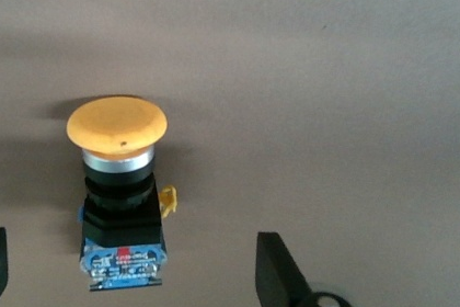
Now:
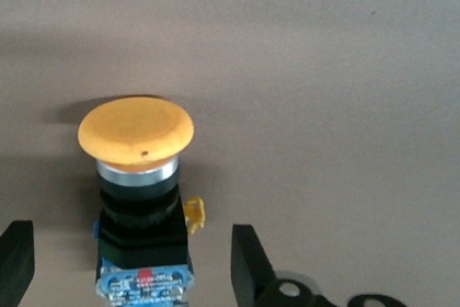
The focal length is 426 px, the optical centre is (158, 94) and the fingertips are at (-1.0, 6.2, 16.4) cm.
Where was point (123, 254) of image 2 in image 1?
[104, 234]
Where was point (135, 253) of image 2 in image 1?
[114, 233]
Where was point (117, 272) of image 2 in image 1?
[99, 250]
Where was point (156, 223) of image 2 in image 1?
[133, 206]
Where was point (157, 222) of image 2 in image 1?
[134, 205]
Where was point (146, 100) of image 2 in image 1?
[126, 99]
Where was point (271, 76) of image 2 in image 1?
[236, 80]
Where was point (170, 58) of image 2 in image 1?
[149, 63]
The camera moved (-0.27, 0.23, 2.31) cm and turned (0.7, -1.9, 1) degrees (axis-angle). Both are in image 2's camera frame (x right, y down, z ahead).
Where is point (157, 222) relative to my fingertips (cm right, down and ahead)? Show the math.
Same point in image 1: (134, 205)
Lens distortion: small
With the camera's turn undone = (134, 205) rotated by (-0.7, 1.9, -1) degrees = (150, 211)
Shift in y = 211 − 222 = -11 px
Pixels from centre = 211 − 94 = 117 px
Depth = (focal length × move down − pixels from centre × move ahead) / shift = (426 × 0.23 − 117 × 2.31) / (-11) = (97.98 − 270.27) / (-11) = -172.29 / (-11) = 15.7 cm
Right of the camera = (x − centre x) × depth / focal length = (157 − 158) × 15.7 / 426 = 0.0 cm
Down from the camera = (y − centre y) × depth / focal length = (222 − 94) × 15.7 / 426 = 4.7 cm
Offset = (right, down, depth) − fingertips = (0.0, 4.7, 15.7) − (-1.0, 6.2, 16.4) = (1.0, -1.5, -0.7) cm
Between the fingers? maybe
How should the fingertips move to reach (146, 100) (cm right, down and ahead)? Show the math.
Same point in image 1: (126, 99)
Lens distortion: small
With the camera's turn undone = (126, 99) rotated by (-0.7, 1.9, -1) degrees = (140, 105)
Shift in x = 140 − 146 = -6 px, too small to triangulate
Estimated depth ≈ 15.5 cm
Right of the camera = (x − centre x) × depth / focal length = (146 − 158) × 15.5 / 426 = -0.4 cm
Down from the camera = (y − centre y) × depth / focal length = (100 − 94) × 15.5 / 426 = 0.2 cm
Offset = (right, down, depth) − fingertips = (-0.4, 0.2, 15.5) − (-1.0, 6.2, 16.4) = (0.6, -6.0, -0.9) cm
Between the fingers? no
